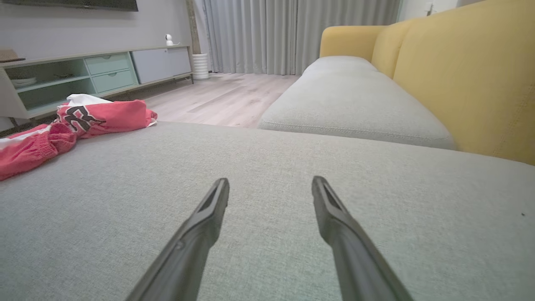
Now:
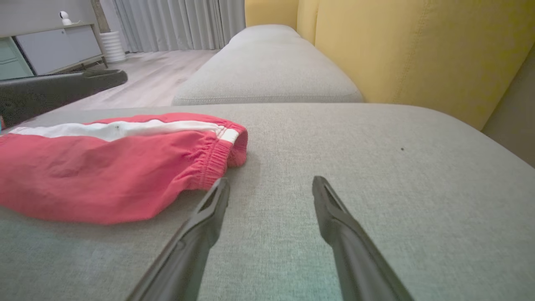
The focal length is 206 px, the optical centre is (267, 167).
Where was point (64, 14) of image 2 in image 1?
[169, 37]
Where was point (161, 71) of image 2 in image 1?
[236, 90]
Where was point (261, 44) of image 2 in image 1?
[340, 76]
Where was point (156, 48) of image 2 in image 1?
[234, 70]
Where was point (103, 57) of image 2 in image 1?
[191, 74]
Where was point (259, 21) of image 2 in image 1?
[333, 52]
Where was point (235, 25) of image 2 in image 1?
[308, 54]
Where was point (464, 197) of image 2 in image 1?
out of view
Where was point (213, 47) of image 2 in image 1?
[284, 73]
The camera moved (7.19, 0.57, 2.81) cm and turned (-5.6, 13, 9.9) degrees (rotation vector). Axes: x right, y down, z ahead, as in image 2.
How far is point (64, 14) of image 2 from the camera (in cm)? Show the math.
Match in image 1: (169, 37)
Lens distortion: too large to triangulate
Depth ≈ 203.4 cm
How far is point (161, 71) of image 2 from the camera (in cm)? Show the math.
Match in image 1: (236, 90)
Lens distortion: small
Corrected for the turn = (236, 90) rotated by (5.6, -13, -9.9) degrees = (167, 71)
Parallax in x = 167 - 161 = 6 px, too small to triangulate
Depth ≈ 221.7 cm
